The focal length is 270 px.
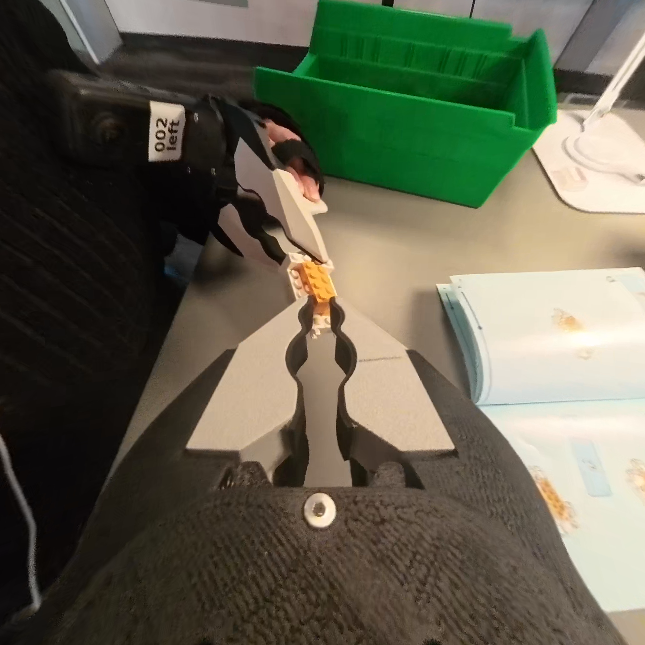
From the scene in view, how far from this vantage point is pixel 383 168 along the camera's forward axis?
0.317m

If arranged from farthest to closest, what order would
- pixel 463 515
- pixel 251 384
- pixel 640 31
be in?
pixel 640 31, pixel 251 384, pixel 463 515

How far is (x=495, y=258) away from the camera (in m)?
0.295

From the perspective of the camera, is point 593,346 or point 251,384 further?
point 593,346

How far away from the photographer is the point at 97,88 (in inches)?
6.06

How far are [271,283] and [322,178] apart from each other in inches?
4.33

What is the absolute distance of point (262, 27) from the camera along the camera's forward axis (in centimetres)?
201.9

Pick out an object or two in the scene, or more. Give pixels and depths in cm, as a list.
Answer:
- orange brick (318, 283): 15.8 cm
- open instruction booklet (558, 349): 20.7 cm
- green bin (401, 122): 26.6 cm
- grey table (401, 244): 30.1 cm

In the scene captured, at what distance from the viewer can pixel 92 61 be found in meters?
1.970

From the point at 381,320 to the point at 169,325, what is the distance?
7.94 inches

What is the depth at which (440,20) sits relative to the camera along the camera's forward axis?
1.113 feet

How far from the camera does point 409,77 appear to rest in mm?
388

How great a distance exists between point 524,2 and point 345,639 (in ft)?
9.862

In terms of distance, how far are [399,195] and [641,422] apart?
31.1 centimetres

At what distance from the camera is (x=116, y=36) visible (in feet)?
6.857

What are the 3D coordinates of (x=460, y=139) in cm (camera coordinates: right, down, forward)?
(13.4, -17.9, 26.4)

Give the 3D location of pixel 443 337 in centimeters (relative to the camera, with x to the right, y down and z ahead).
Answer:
(11.3, 1.4, 25.2)

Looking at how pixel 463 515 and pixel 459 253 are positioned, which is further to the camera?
pixel 459 253
